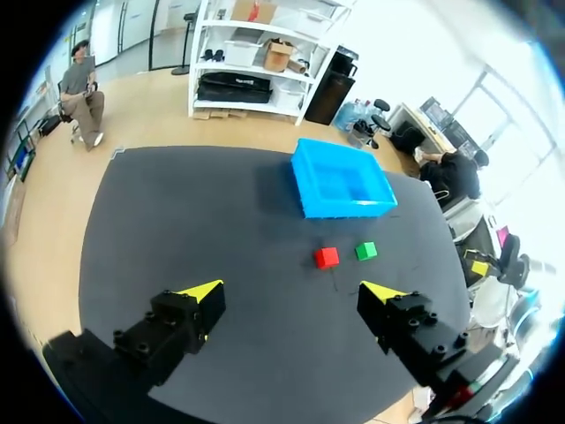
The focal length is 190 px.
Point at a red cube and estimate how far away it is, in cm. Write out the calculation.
Pixel: (327, 256)
Edges: (316, 261), (337, 254)
Apparent size = √((337 − 316)² + (261 − 254)²) = 22 px
Real size ≈ 3.9 cm
Distance from the camera = focal length × real size / apparent size = 190 × 3.9 / 22 = 33.7 cm
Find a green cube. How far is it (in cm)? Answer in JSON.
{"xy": [365, 251], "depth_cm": 34.7}
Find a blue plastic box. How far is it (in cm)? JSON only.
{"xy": [342, 181], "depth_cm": 45.7}
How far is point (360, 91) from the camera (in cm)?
176.8
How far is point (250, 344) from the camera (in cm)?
22.2
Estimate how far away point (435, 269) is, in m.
0.442
